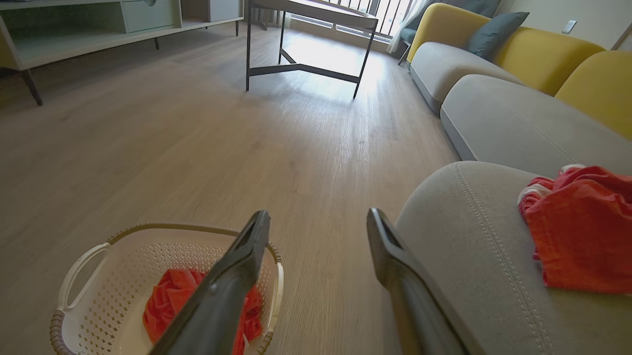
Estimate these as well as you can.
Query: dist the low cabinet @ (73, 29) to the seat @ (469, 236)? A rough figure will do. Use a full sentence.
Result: The distance of the low cabinet @ (73, 29) from the seat @ (469, 236) is about 69 inches.
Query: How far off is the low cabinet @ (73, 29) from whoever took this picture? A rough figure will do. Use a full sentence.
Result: Looking through the camera, the low cabinet @ (73, 29) is about 44 inches away.
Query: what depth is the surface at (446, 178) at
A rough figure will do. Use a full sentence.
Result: The range from the camera to the surface at (446, 178) is 17 inches.
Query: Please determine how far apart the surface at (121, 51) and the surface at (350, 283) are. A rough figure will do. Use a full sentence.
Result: Measured point to point, the surface at (121, 51) and the surface at (350, 283) are 76 inches apart.
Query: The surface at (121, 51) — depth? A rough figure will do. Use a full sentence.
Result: The range from the camera to the surface at (121, 51) is 59 inches.
